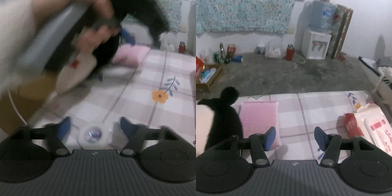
How far from the camera would you say point (157, 170) is?
1) 0.04 m
2) 0.08 m
3) 0.15 m
4) 0.30 m
Answer: 1
How far from the camera would you say point (178, 93) is?
1) 0.84 m
2) 0.19 m
3) 0.51 m
4) 0.31 m
Answer: 2
How far from the camera would you say point (139, 140) is?
1) 0.07 m
2) 0.11 m
Answer: 1
How far from the camera would you say point (179, 75) is?
1) 0.21 m
2) 0.12 m
Answer: 1
How far from the camera would you say point (156, 131) is?
1) 0.08 m
2) 0.03 m
3) 0.05 m
4) 0.02 m
Answer: 1
How far from the camera would you say point (167, 119) is?
1) 0.10 m
2) 0.16 m
3) 0.38 m
4) 0.25 m
Answer: 2
